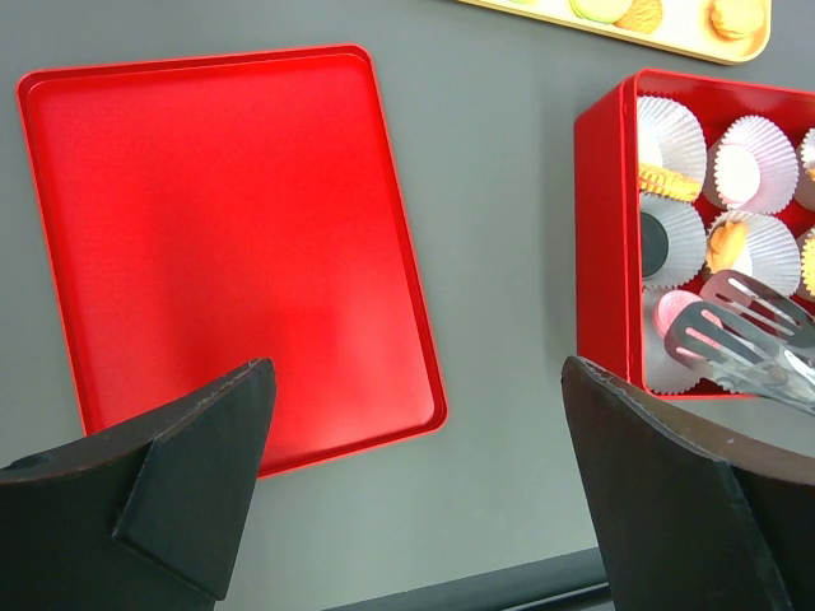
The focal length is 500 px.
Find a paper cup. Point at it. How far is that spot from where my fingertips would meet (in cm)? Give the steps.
Where the fingertips would meet: pixel (417, 370), depth ≈ 14.9 cm
Paper cup: pixel (678, 217), depth ≈ 34.1 cm
Forward = object depth - fingertip depth = 34.1 - 14.9 = 19.2 cm
Right of the fingertips ≈ 18.1 cm
Down from the fingertips ≈ -8.1 cm
Distance = √(forward² + right² + down²) = √(19.2² + 18.1² + (-8.1)²) = 27.6 cm
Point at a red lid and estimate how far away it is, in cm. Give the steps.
Position in the image: (224, 223)
Edge pixels: (58, 292), (405, 223)
Apparent span = √((405 - 58)² + (292 - 223)²) = 354 px
True span ≈ 20.2 cm
Distance = focal length · true span / apparent span = 500 · 20.2 / 354 = 28.5 cm
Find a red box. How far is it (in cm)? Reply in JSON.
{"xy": [606, 190], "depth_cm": 31.4}
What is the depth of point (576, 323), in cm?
34.3
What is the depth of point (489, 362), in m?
0.327
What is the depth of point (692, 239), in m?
0.340
